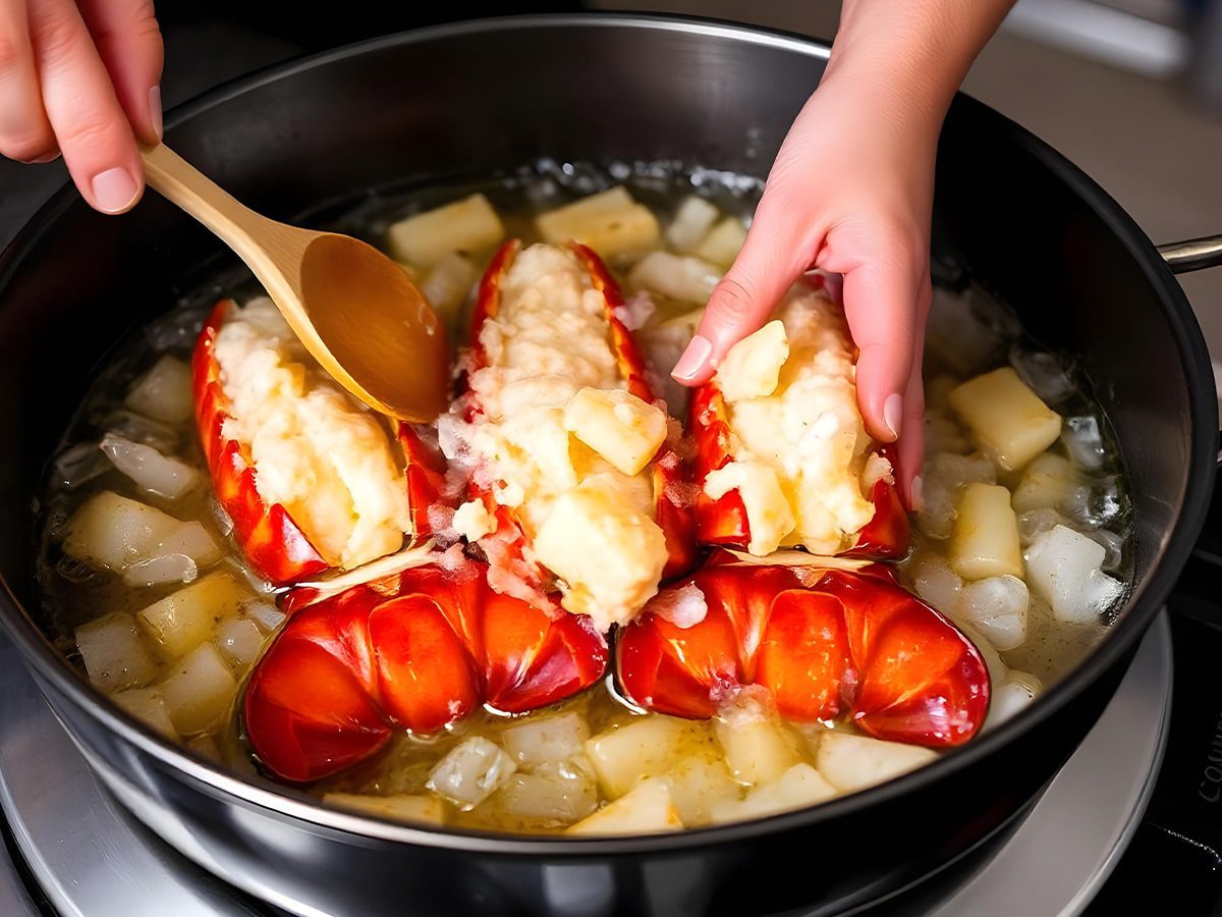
The distance from the camera to the wooden spoon @ (329,294) comes out to 57.5 cm.
Based on the photo, the length of the diced potato cube @ (603,224) is estimated at 4.6 cm.
The camera sees the pale yellow potato chunk @ (391,806) at a depth of 49.3 cm.
From the image, the width of the cooked lobster meat chunk @ (563,440) is estimated at 6.5 cm.
